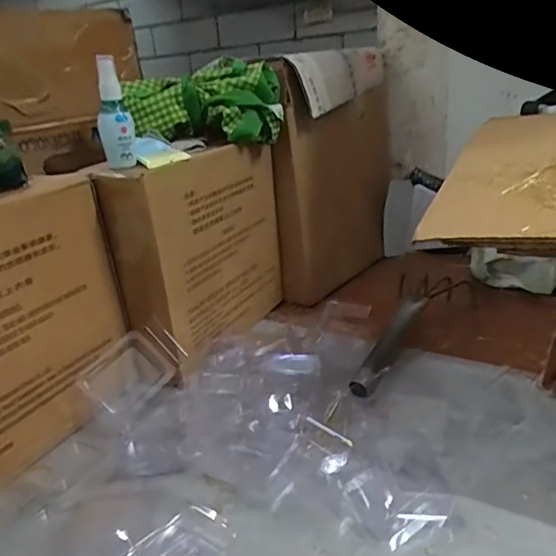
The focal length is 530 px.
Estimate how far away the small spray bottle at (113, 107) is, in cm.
59.6
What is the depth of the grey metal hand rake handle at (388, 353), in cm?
68.9
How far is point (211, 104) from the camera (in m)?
0.690
